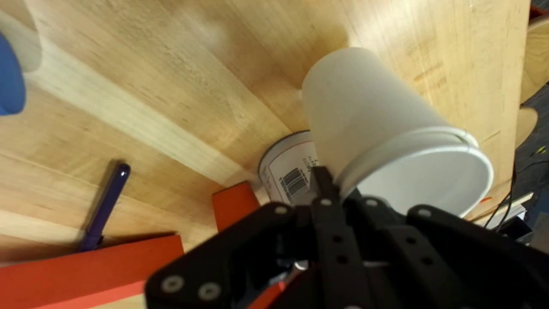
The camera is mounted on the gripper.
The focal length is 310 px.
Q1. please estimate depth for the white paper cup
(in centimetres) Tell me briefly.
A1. Depth: 16.1 cm.

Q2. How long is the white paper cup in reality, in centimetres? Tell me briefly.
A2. About 12.8 cm.

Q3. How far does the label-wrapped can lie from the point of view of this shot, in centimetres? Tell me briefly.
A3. 24.6 cm, roughly.

